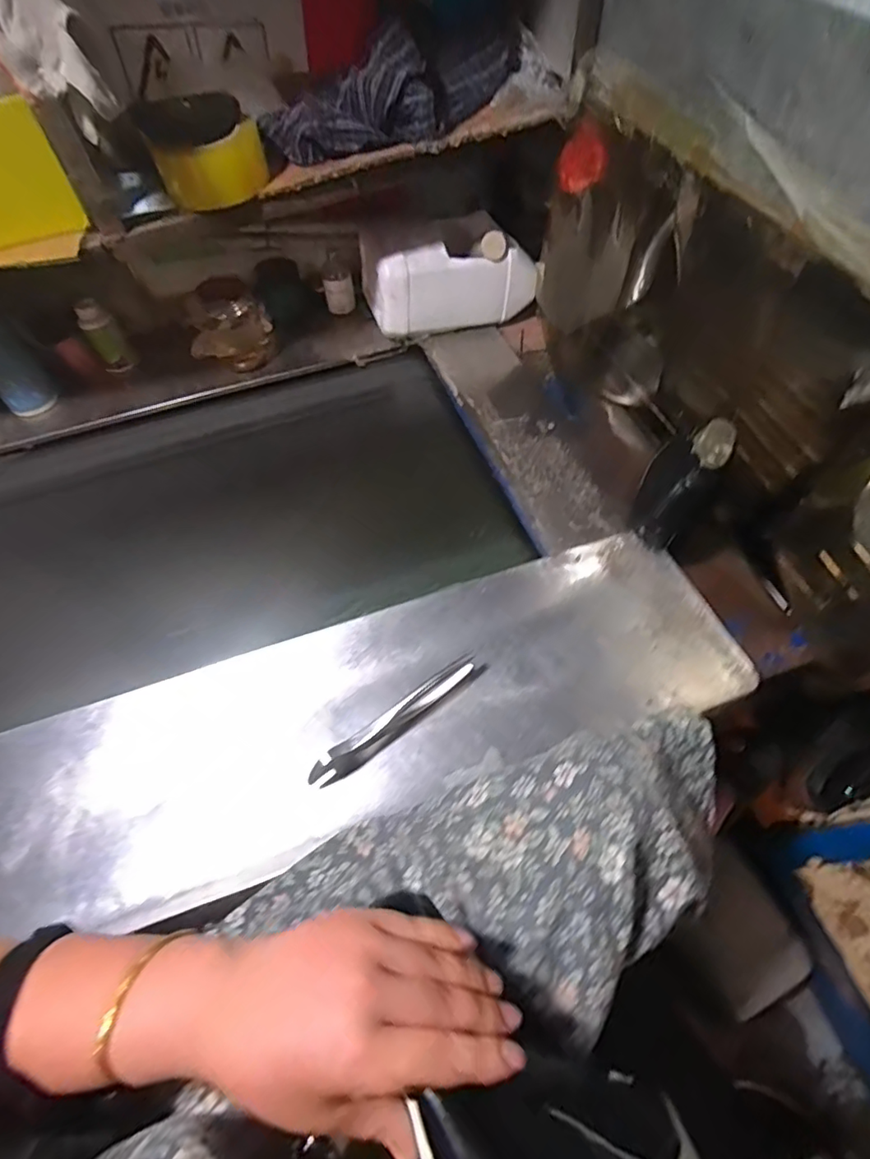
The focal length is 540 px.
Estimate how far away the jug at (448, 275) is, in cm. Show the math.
Edges: (361, 275), (538, 275)
Physical size parallel to the image plane ≈ 29.0 cm
Size in the image = 538 - 361 = 177 px
Depth = focal length * physical size / size in the image = 540 * 29.0 / 177 = 88.5 cm
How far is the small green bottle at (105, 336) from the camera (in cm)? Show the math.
Edges: (81, 299), (128, 371)
Physical size parallel to the image plane ≈ 13.7 cm
Size in the image = sqrt((128 - 81)^2 + (371 - 299)^2) = 86 px
Depth = focal length * physical size / size in the image = 540 * 13.7 / 86 = 86.0 cm
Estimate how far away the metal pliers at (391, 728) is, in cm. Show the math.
Edges: (308, 784), (476, 665)
Physical size parallel to the image plane ≈ 20.4 cm
Size in the image = sqrt((476 - 308)^2 + (784 - 665)^2) = 206 px
Depth = focal length * physical size / size in the image = 540 * 20.4 / 206 = 53.5 cm
